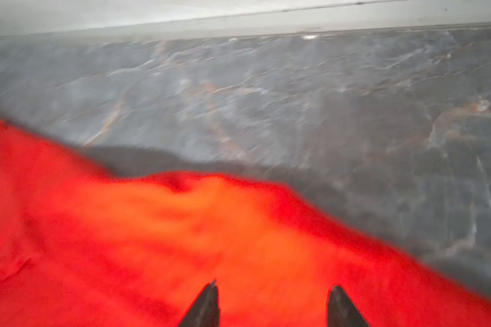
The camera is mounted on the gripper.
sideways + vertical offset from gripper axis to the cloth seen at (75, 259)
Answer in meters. left 0.168, then down 0.085
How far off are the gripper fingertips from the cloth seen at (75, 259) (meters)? 0.210
